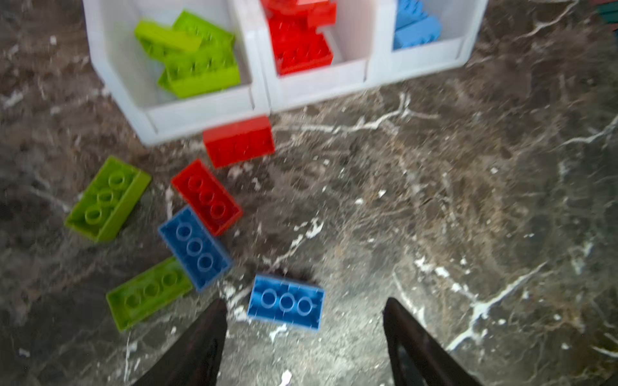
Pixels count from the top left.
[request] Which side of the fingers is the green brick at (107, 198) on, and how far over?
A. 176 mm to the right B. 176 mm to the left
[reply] B
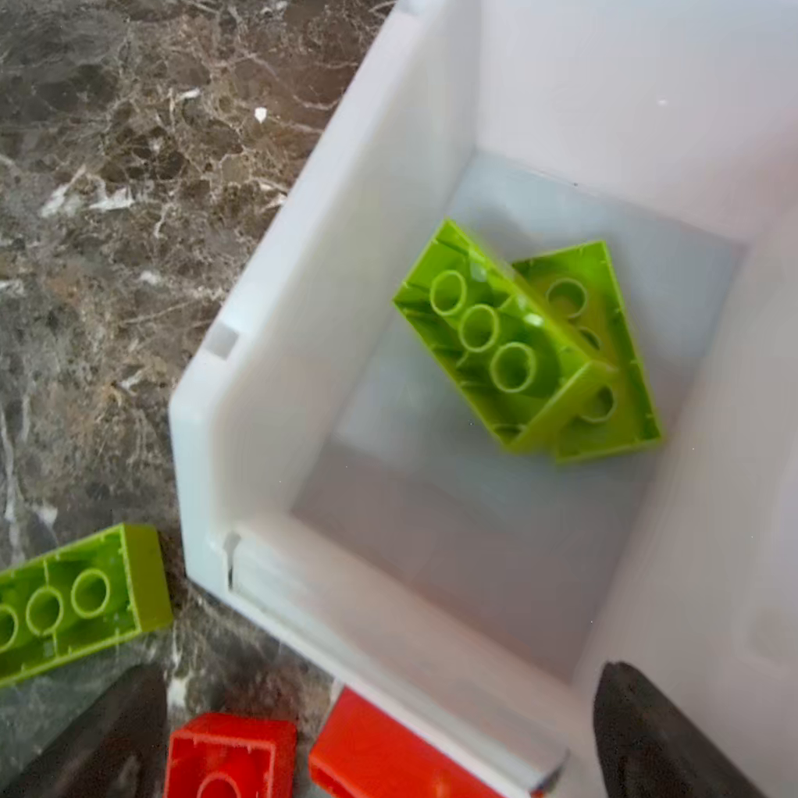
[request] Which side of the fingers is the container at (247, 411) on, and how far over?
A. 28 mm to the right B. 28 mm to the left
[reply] B
